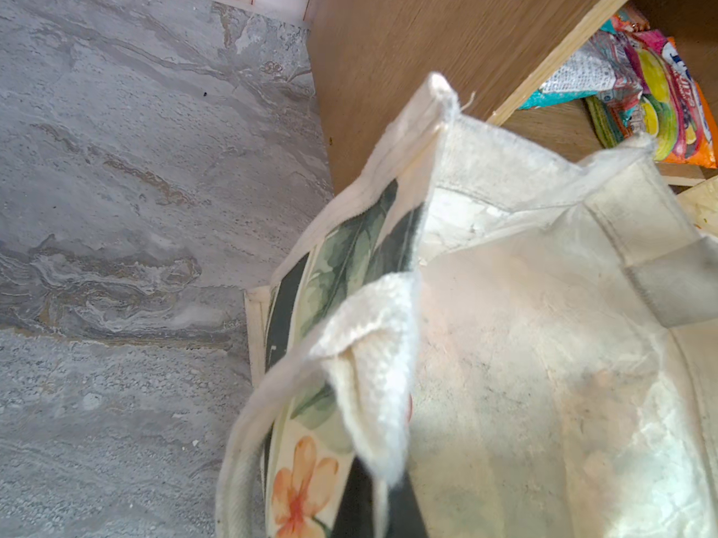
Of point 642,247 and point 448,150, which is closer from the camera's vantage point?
point 448,150

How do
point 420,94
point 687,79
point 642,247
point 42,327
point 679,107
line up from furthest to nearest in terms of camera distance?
point 687,79, point 679,107, point 42,327, point 642,247, point 420,94

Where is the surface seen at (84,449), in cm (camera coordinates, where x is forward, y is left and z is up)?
(24.5, 17.3, -10.7)

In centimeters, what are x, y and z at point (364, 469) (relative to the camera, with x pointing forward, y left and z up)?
(7.1, -0.1, -3.6)

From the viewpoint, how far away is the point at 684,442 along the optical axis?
0.584 ft

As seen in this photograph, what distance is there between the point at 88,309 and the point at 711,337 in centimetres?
37.0

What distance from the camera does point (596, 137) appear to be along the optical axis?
0.28 meters

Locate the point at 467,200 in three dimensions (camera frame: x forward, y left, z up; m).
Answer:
(0.131, -0.039, 0.023)

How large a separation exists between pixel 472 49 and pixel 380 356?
0.589ft

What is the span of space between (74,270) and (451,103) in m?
0.29

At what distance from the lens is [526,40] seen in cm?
16.0

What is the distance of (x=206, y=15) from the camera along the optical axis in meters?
0.39

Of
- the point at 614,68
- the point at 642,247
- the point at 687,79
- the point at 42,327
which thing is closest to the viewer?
the point at 642,247

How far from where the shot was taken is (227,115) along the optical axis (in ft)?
1.19

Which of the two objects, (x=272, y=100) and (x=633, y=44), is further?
(x=272, y=100)

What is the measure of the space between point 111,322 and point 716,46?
1.846 feet

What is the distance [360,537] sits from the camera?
0.204 feet

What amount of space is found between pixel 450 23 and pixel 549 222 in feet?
0.39

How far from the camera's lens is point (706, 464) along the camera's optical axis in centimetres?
17.3

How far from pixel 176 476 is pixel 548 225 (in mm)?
275

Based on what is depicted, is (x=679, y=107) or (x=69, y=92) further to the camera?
(x=69, y=92)

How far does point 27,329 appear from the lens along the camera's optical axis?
0.833ft

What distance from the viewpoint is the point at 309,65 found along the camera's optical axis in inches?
16.65
